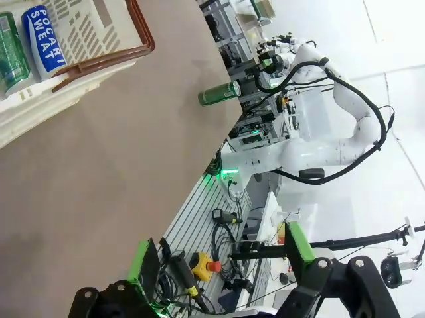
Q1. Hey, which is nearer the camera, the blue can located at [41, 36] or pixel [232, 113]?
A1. The blue can located at [41, 36] is in front.

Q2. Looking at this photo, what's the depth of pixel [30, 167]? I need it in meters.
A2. The camera is 0.29 meters from pixel [30, 167].

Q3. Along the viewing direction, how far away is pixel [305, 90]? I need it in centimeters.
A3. I'd say 275 centimeters.

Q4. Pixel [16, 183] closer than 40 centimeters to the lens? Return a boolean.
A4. true

